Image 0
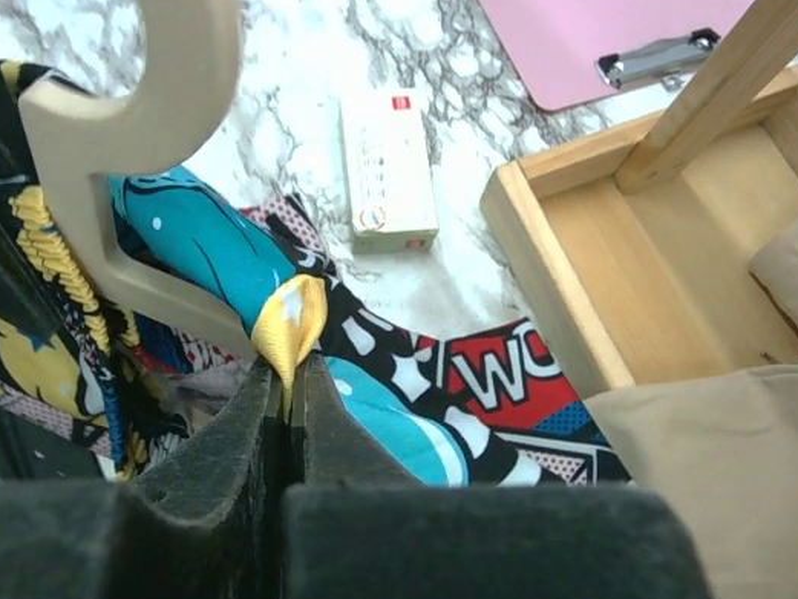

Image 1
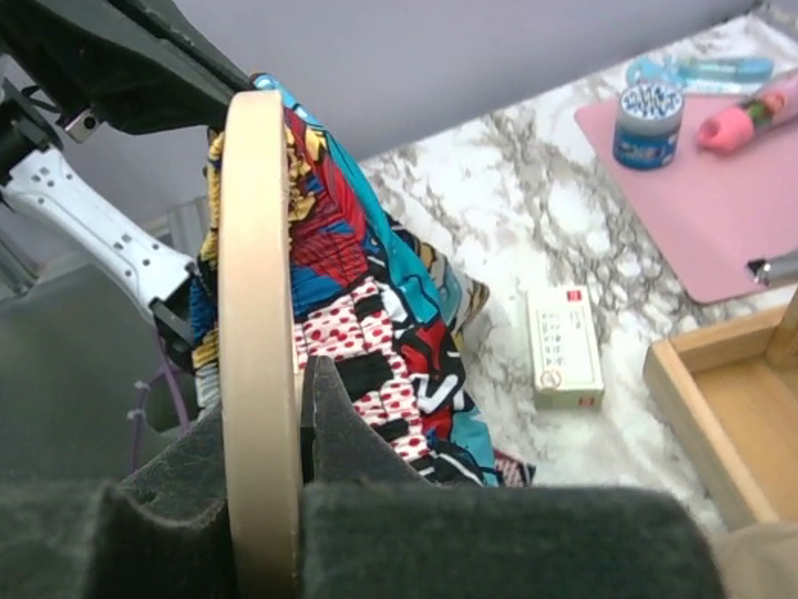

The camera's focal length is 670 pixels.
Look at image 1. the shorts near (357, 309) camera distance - 0.227 meters
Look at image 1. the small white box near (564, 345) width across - 0.057 meters
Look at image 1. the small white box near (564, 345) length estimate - 0.115 meters
